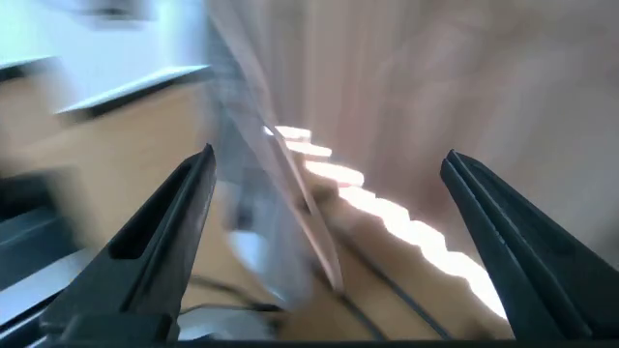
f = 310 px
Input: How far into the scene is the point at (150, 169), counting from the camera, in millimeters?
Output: 1536 millimeters.
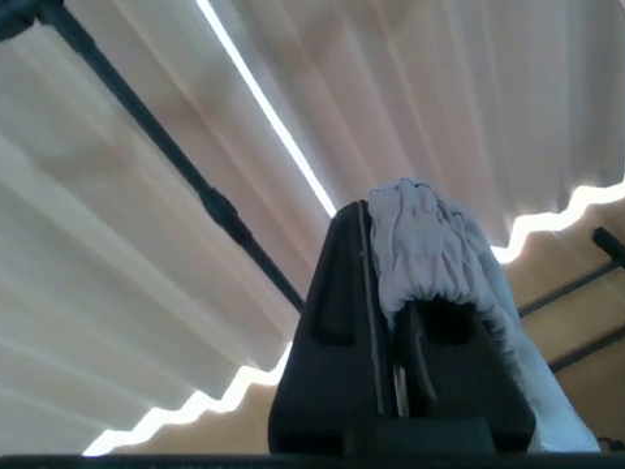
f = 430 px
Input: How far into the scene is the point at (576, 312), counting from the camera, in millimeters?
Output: 1099 millimeters.
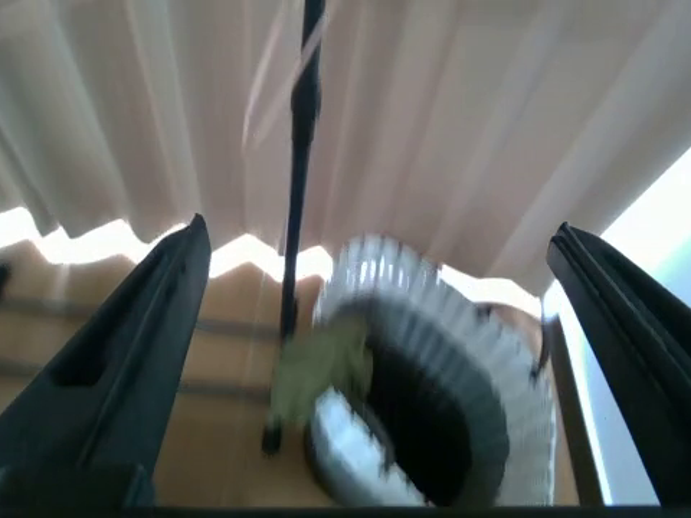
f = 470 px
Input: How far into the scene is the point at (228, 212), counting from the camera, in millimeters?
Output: 1198 millimeters.
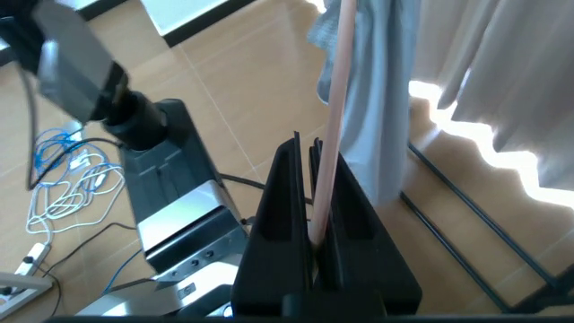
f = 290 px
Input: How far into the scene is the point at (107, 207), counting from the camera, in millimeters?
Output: 1344 millimeters.
